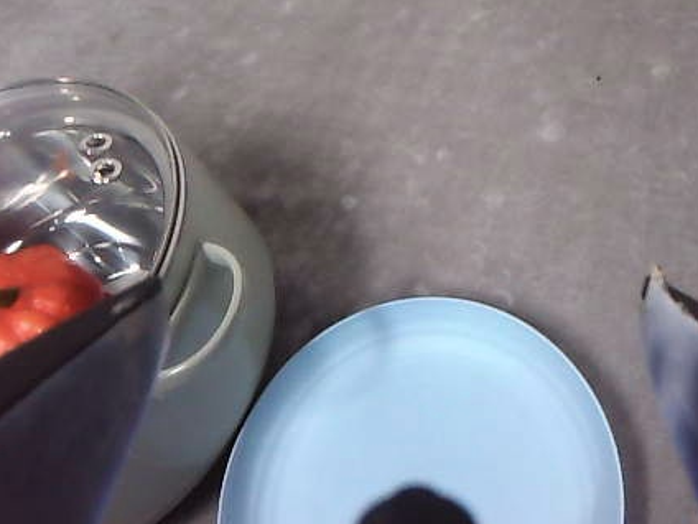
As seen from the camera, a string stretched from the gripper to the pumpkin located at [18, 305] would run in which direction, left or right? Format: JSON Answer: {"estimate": "left"}
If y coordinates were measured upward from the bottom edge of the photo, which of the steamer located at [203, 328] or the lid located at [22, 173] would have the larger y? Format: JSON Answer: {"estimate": "the lid"}
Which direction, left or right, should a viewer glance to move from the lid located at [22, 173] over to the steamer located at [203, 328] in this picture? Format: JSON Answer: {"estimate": "right"}
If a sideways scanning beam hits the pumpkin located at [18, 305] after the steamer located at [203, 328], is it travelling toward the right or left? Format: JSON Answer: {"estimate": "left"}
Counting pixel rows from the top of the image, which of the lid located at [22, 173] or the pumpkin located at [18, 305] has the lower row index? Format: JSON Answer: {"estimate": "the lid"}
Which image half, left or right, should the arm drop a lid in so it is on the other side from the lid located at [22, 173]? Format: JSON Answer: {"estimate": "right"}
